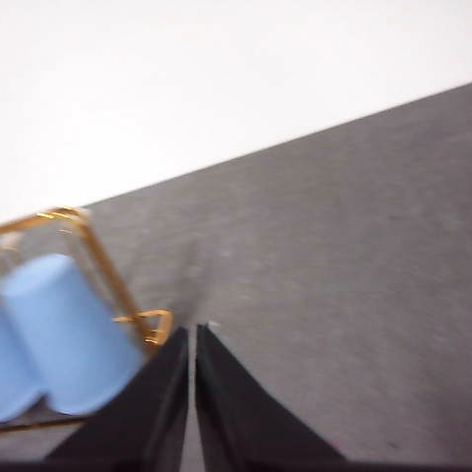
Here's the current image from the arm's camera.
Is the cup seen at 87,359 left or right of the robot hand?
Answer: left
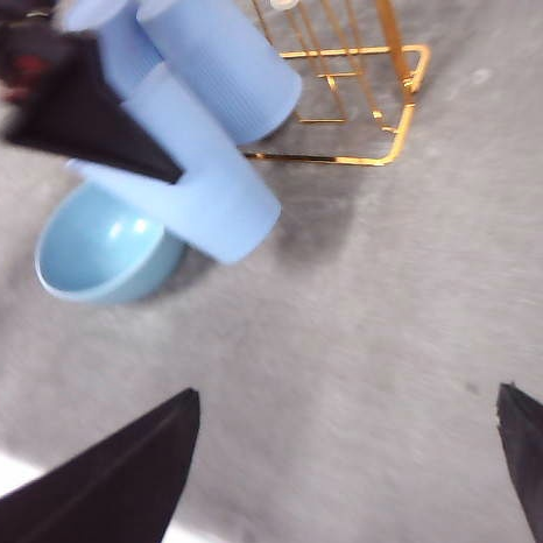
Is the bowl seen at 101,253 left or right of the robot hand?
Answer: left
